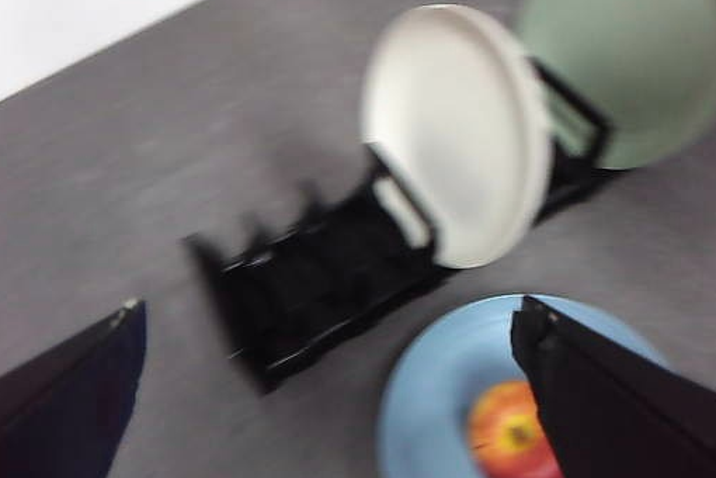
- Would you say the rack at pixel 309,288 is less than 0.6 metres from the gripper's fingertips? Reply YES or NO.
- YES.
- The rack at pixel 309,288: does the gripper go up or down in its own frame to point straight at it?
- Down.
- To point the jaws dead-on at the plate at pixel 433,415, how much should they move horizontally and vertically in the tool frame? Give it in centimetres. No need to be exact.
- Right 7 centimetres; down 24 centimetres.
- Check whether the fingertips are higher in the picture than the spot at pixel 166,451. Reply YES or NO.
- YES.
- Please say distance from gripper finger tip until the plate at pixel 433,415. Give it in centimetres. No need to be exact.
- 37 centimetres.
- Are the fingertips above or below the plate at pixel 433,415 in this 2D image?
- Above.
